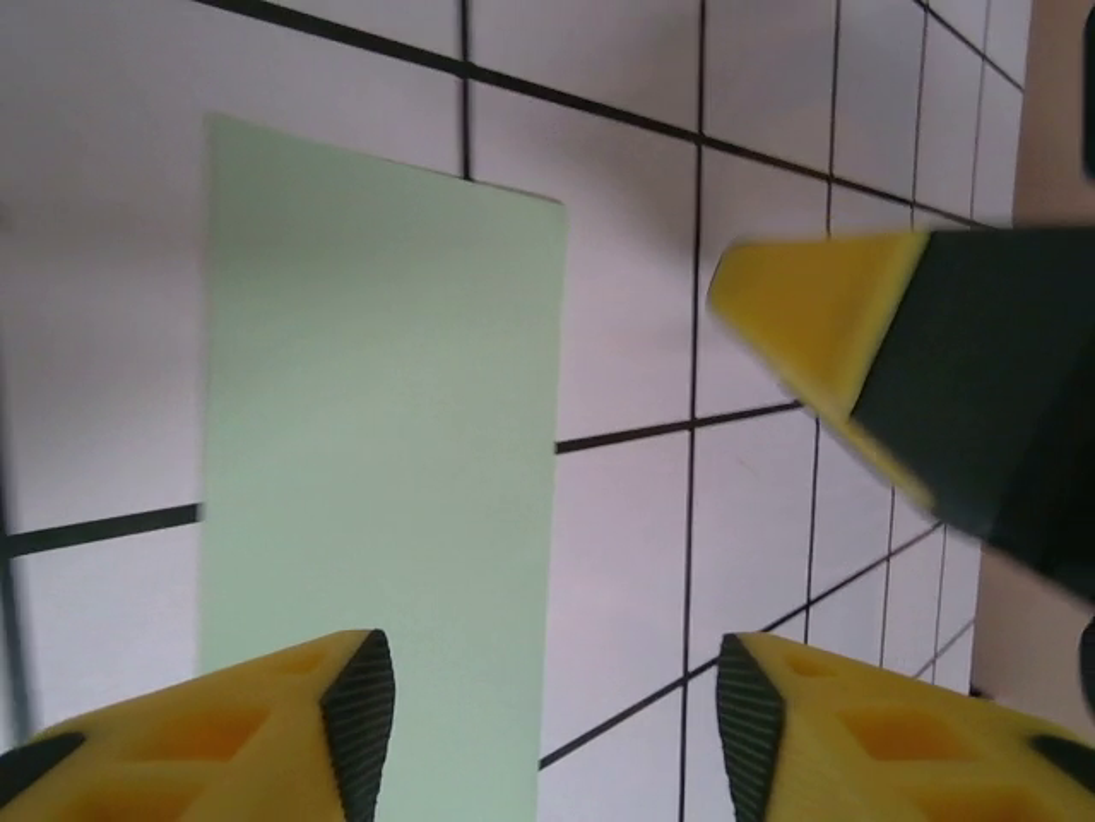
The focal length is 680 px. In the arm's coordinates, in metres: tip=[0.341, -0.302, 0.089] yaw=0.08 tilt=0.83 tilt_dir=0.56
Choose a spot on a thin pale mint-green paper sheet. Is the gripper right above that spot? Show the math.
Thin pale mint-green paper sheet: at (385, 295)
Going straight down, the gripper lands at: (301, 537)
Error right in the picture ≈ 0.022 m
Error up in the picture ≈ 0.054 m
Picture right, in the arm's axes = (cos(yaw), sin(yaw)) = (cos(0.08), sin(0.08)) = (0.997, 0.080)
Picture up, in the arm's axes = (-sin(yaw), cos(yaw)) = (-0.080, 0.997)
Move = error right · picture right + error up · picture up = 0.022 · (0.997, 0.080) + 0.054 · (-0.080, 0.997) = (0.018, 0.056) m
Goal = tip + move = (0.341, -0.302) + (0.018, 0.056) = (0.359, -0.246) m
Distance to move = √(0.018² + 0.056²) = 0.059 m
Lined up (within 0.02 m)? 0.059 ≥ 0.02, so no
